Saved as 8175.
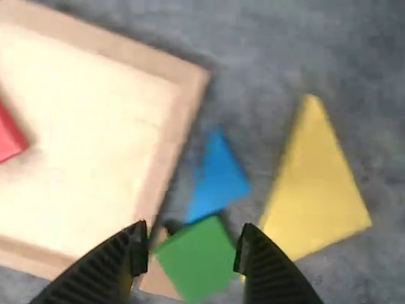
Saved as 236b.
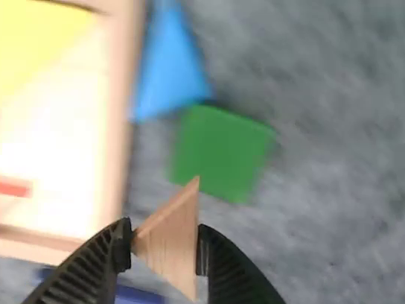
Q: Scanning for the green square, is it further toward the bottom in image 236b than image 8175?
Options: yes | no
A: no
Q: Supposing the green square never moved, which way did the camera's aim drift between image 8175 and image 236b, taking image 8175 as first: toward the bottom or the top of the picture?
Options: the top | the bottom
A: the bottom
